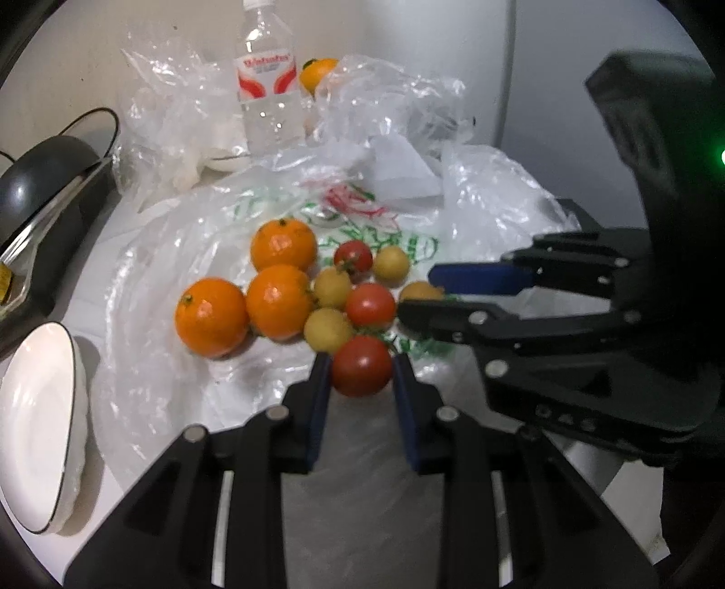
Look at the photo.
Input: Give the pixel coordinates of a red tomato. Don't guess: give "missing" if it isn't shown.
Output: (361,366)
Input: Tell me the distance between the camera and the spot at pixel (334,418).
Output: 13 centimeters
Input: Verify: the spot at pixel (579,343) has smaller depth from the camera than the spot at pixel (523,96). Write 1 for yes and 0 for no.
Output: 1
